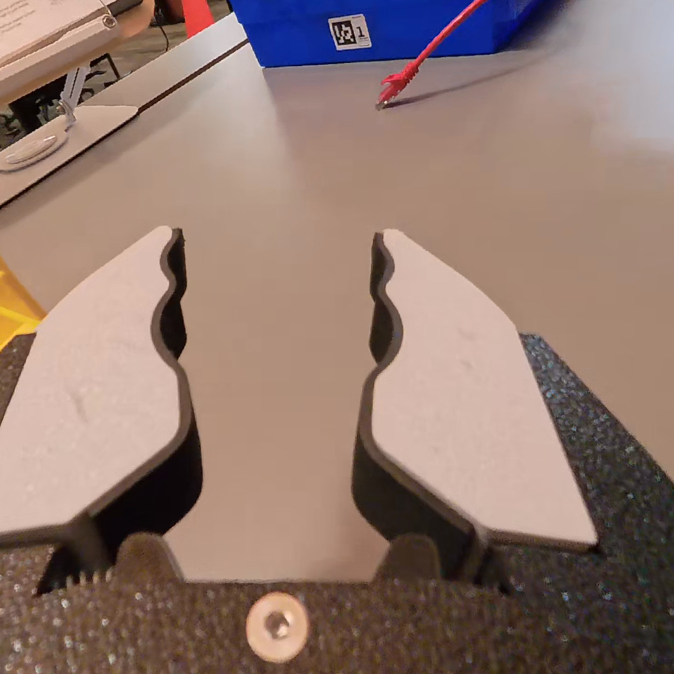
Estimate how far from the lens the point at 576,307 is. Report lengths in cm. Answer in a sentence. The point at 576,307 appears at a camera distance of 22.0 cm.
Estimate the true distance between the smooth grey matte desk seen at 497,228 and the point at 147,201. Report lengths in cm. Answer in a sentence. The distance of the smooth grey matte desk seen at 497,228 from the point at 147,201 is about 26.7 cm.
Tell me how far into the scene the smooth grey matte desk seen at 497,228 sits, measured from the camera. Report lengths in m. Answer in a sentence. Measured from the camera, the smooth grey matte desk seen at 497,228 is 0.265 m away.
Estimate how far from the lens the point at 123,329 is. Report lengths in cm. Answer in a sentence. The z-distance from the camera to the point at 123,329 is 8.8 cm.
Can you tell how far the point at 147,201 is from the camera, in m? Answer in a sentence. The distance from the camera to the point at 147,201 is 0.384 m.
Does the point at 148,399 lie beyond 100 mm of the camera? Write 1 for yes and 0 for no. 0
